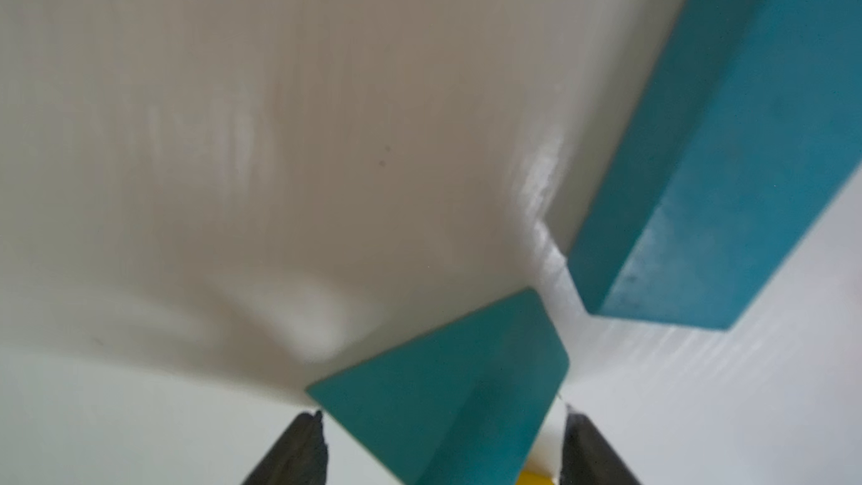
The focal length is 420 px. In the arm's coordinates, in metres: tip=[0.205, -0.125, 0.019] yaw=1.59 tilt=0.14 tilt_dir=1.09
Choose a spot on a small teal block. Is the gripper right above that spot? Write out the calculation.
Small teal block: at (425, 391)
Going straight down, the gripper lands at: (443, 435)
Offset right in the picture ≈ -0.004 m
Offset up in the picture ≈ 0.017 m
Picture right, in the arm's axes = (cos(yaw), sin(yaw)) = (cos(1.59), sin(1.59)) = (-0.019, 1.000)
Picture up, in the arm's axes = (-sin(yaw), cos(yaw)) = (-1.000, -0.019)
Move = offset right × picture right + offset up × picture up = -0.004 × (-0.019, 1.000) + 0.017 × (-1.000, -0.019) = (-0.017, -0.004) m
Target = tip + move = (0.205, -0.125) + (-0.017, -0.004) = (0.188, -0.129) m
Distance to move = √((-0.017)² + (-0.004)²) = 0.017 m
Lined up (within 0.02 m)? 0.017 < 0.02, so yes
